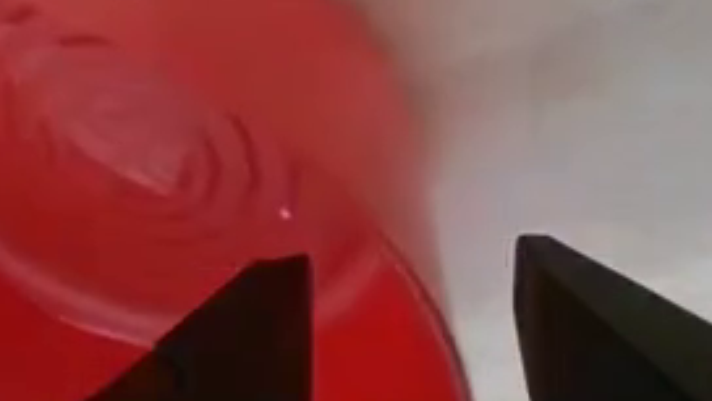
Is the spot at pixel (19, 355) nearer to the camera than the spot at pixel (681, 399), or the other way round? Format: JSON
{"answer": "spot at pixel (681, 399)"}
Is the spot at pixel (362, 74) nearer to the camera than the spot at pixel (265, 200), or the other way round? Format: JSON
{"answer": "spot at pixel (362, 74)"}
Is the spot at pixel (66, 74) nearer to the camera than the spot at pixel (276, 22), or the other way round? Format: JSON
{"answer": "spot at pixel (276, 22)"}
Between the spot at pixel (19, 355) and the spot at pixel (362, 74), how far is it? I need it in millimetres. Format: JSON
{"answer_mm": 86}
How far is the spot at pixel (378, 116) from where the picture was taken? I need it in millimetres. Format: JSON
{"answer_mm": 113}
